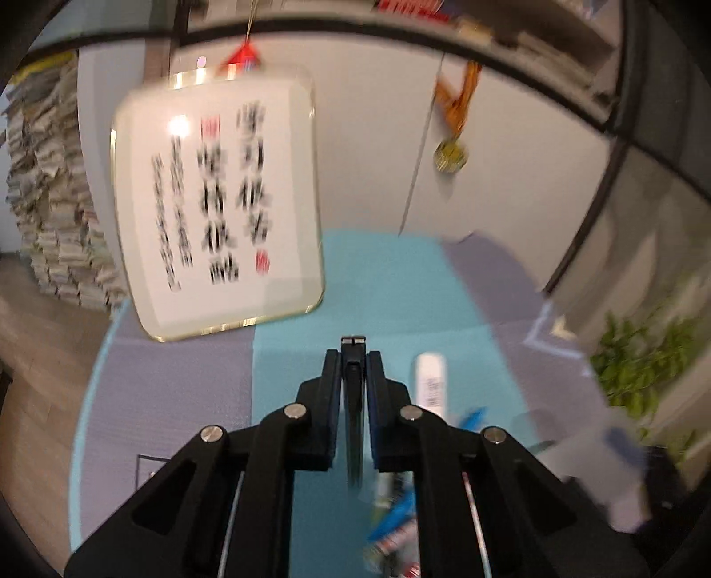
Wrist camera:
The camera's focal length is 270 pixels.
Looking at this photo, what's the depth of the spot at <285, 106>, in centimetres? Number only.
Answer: 20.2
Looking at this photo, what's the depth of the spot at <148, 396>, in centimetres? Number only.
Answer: 17.5
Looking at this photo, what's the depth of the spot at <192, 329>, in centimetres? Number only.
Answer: 22.7
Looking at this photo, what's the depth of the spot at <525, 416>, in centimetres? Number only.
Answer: 21.2
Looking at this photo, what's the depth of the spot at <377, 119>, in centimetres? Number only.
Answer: 43.2
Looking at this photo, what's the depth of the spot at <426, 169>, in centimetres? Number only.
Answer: 50.4
